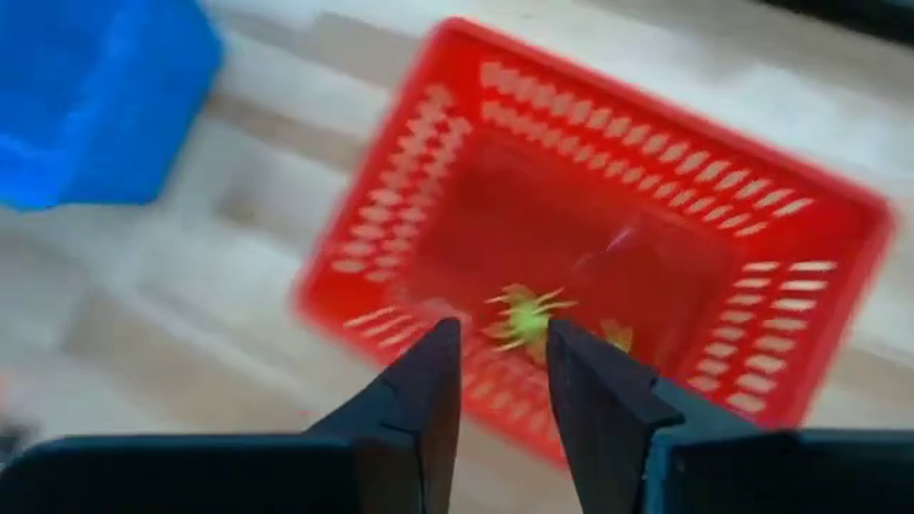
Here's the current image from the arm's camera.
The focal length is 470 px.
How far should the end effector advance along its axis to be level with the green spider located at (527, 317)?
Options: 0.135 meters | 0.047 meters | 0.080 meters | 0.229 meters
0.080 meters
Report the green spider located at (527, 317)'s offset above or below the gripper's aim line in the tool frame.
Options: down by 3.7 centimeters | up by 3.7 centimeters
down by 3.7 centimeters
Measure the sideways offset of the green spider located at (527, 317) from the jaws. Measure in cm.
Right by 1.5 centimeters.
